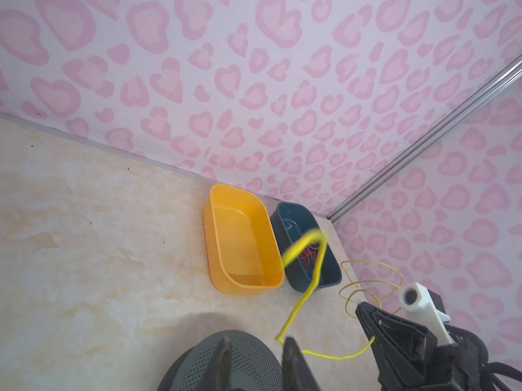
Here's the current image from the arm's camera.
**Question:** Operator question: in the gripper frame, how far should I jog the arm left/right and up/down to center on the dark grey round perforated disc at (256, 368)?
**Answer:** 0.4cm right / 27.5cm down

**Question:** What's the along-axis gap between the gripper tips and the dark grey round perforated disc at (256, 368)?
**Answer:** 16.9cm

